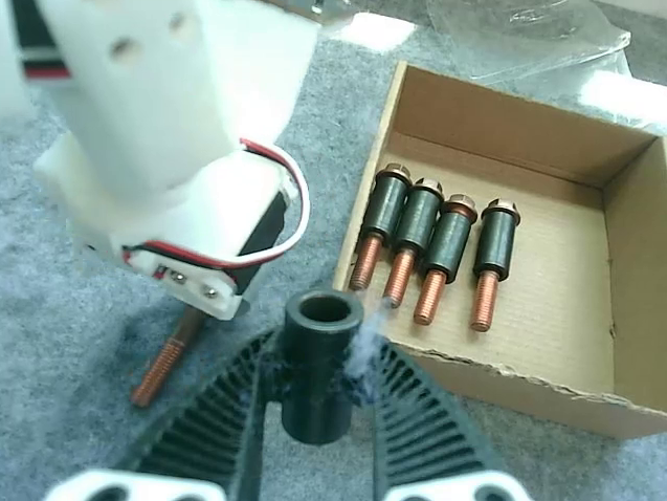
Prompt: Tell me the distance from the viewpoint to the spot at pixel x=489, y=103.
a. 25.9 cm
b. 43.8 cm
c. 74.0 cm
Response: a.

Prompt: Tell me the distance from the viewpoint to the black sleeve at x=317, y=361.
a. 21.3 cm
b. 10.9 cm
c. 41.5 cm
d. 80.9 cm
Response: b.

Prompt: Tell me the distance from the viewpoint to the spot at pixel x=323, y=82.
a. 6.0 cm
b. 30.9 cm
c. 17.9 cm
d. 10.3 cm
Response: b.

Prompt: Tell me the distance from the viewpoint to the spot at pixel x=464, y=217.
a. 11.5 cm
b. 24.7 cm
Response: b.

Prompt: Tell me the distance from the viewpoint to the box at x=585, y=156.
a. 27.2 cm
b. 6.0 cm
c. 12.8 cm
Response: a.

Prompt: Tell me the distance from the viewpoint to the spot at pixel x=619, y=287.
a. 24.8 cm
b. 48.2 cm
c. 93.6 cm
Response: a.

